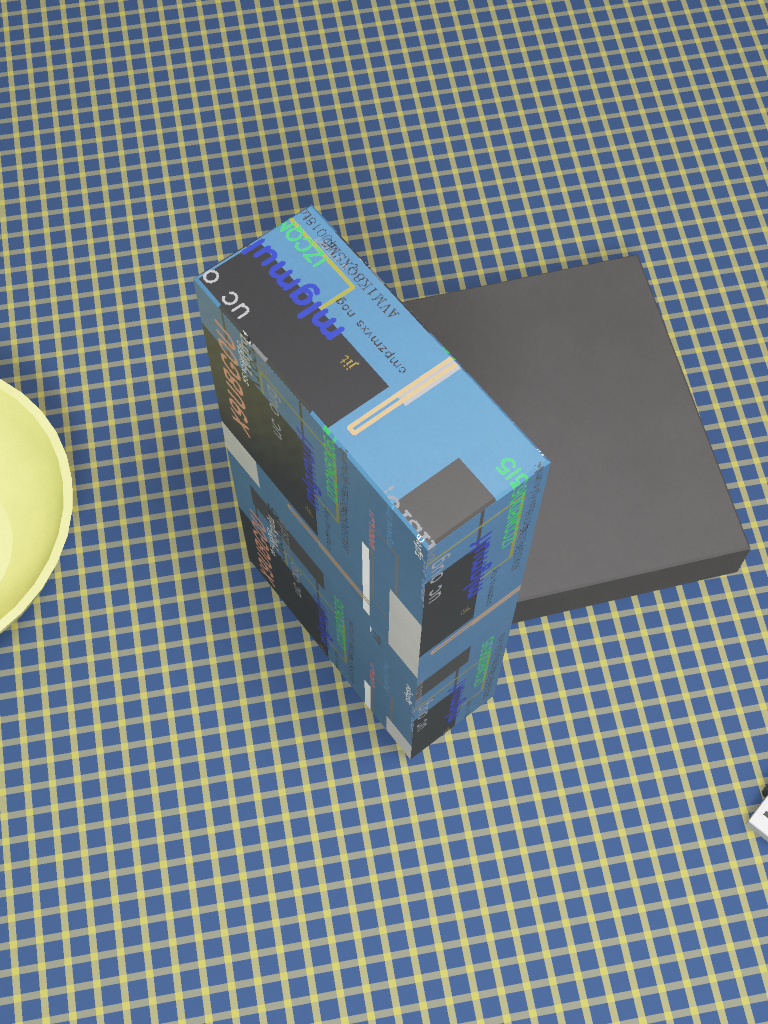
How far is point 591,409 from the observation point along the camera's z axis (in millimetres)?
509

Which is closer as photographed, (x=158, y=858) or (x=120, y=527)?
(x=158, y=858)

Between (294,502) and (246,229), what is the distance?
0.661ft

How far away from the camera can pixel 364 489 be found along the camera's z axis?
0.334 m

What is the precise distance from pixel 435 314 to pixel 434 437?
20.1cm

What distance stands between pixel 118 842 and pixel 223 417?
0.490 ft

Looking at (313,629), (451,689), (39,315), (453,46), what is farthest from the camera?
(453,46)

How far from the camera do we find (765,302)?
55.4 centimetres

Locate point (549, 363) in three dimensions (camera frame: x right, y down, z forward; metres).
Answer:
(0.059, -0.053, 0.517)

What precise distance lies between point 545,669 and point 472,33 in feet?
0.927

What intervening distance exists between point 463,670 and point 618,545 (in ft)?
0.286

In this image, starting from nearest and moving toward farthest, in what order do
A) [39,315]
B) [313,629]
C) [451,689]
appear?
[451,689] → [313,629] → [39,315]

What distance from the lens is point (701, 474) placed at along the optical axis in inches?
19.62

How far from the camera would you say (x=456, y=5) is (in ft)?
2.025

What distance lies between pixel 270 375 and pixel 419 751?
0.582ft

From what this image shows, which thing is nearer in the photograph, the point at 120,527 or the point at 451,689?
the point at 451,689

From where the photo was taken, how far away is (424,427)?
0.333m

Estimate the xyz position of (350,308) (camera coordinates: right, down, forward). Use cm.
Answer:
(-0.8, -4.9, 34.6)

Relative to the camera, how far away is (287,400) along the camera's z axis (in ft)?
1.130

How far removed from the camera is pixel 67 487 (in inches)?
18.87

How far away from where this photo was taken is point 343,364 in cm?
34.0

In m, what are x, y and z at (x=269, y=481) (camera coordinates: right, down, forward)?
(-0.032, -0.009, 0.410)

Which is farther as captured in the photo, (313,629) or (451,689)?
(313,629)
